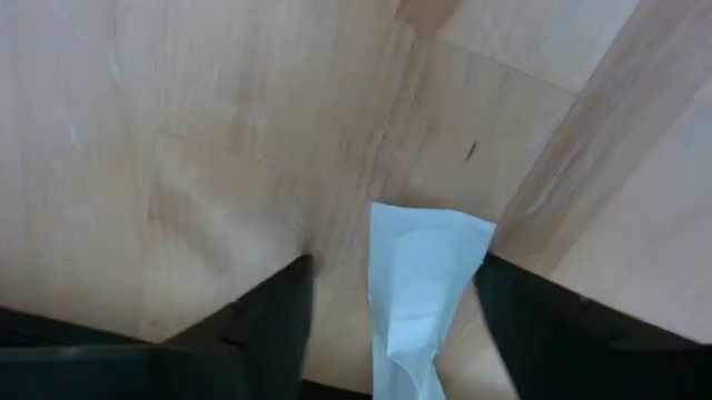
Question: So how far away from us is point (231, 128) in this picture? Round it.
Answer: 8 cm

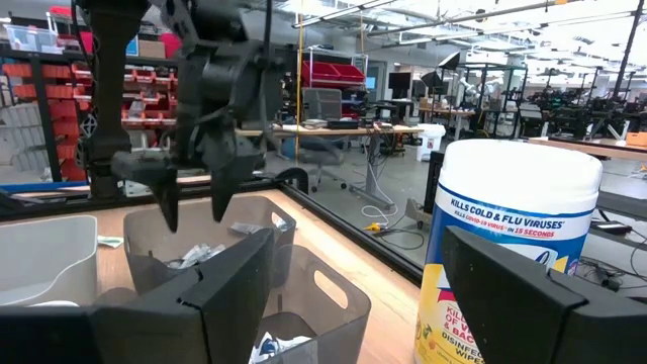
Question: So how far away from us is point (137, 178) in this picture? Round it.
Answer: 33 cm

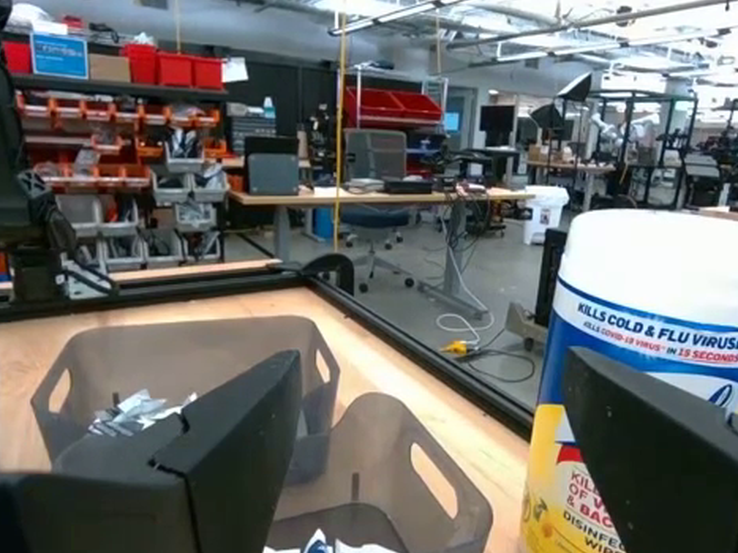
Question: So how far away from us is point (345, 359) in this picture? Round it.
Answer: 56 cm

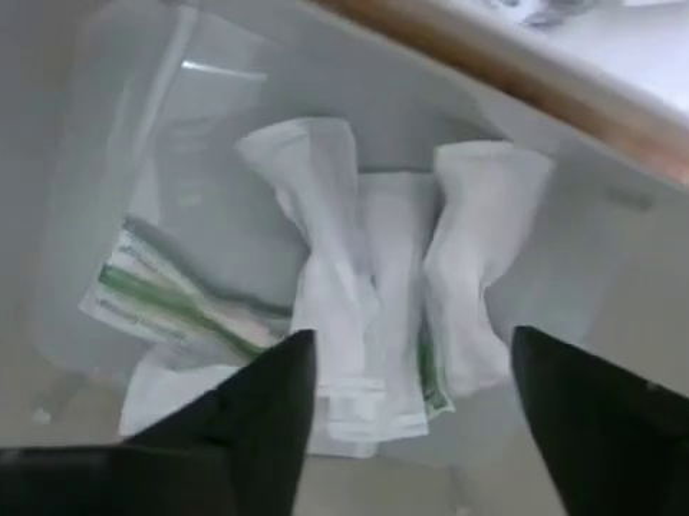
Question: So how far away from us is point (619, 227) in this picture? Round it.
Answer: 15 cm

